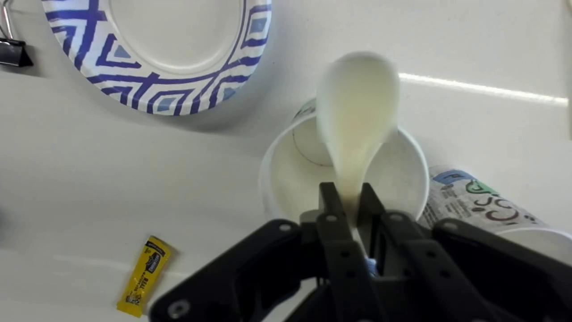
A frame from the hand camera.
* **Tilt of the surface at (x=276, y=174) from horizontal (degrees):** 75
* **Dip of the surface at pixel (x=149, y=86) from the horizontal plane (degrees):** 67
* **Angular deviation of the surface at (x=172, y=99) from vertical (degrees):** 31
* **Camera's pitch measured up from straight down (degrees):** 22
